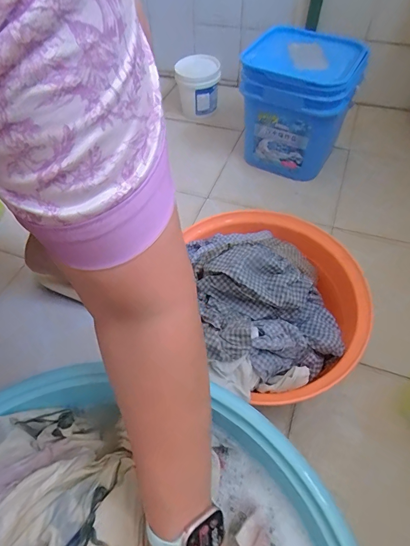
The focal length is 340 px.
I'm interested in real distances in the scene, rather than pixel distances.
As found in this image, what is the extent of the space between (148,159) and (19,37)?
0.262ft

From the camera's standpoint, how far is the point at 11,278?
0.697m

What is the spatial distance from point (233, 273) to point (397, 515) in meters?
0.405

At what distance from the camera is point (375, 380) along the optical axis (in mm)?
557

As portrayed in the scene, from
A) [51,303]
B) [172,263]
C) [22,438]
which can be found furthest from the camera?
[51,303]

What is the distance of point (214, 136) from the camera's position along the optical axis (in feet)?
3.601

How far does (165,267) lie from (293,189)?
2.250 ft

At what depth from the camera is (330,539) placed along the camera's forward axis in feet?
1.043

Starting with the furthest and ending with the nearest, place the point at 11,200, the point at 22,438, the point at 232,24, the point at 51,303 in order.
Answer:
1. the point at 232,24
2. the point at 51,303
3. the point at 22,438
4. the point at 11,200

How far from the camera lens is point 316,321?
49.2 cm

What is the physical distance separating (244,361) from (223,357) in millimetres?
33

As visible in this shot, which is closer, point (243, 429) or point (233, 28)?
point (243, 429)

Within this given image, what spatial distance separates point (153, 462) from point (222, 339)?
0.171m

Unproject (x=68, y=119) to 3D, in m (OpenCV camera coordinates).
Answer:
(-0.066, -0.074, 0.162)

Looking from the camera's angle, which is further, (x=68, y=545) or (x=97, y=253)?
(x=68, y=545)

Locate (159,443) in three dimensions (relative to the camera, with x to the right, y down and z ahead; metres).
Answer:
(-0.036, 0.135, 0.267)

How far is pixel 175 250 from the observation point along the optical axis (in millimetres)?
248

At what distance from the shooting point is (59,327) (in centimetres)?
64.9

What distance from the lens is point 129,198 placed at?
0.643 feet

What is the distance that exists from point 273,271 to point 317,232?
16.4 centimetres

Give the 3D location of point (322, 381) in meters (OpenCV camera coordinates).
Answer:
(0.155, 0.142, 0.443)

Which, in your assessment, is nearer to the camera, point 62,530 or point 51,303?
point 62,530

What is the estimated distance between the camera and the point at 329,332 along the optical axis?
0.486 meters
